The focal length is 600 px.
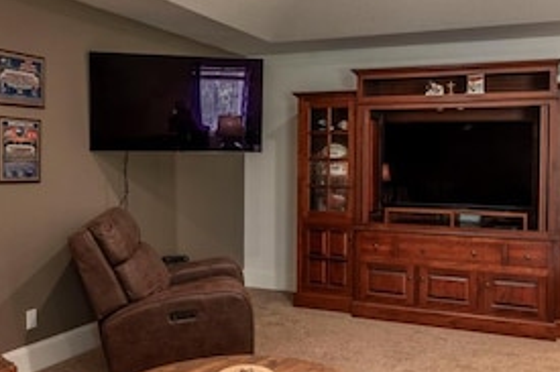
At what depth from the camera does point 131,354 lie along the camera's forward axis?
128 inches

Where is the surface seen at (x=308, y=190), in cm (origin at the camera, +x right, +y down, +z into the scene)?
(27, 3, 530)

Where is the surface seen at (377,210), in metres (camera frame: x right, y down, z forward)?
(0.85, 0.21, 5.09)

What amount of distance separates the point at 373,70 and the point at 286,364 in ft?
9.95

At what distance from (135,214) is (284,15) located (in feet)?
6.60

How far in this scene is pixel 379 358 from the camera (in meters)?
3.92

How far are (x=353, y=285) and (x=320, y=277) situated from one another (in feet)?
1.13

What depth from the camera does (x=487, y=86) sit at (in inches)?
186

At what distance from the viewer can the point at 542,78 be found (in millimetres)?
4534

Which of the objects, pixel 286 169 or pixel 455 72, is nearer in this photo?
pixel 455 72

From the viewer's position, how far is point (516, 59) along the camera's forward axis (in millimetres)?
4908

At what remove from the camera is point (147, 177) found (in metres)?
4.63

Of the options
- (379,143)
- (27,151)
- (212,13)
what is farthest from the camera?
(379,143)

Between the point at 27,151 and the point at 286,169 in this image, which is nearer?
the point at 27,151

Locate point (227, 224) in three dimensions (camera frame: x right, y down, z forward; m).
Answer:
(-0.48, 0.36, 5.72)

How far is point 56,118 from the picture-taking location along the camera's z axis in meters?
3.83

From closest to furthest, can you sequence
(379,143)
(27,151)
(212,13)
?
(27,151)
(212,13)
(379,143)

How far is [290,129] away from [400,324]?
2159 mm

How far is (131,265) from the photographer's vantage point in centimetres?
349

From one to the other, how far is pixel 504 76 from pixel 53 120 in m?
3.32

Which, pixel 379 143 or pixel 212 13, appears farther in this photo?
pixel 379 143

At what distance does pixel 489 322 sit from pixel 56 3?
12.3ft

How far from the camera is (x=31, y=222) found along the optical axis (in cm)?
370
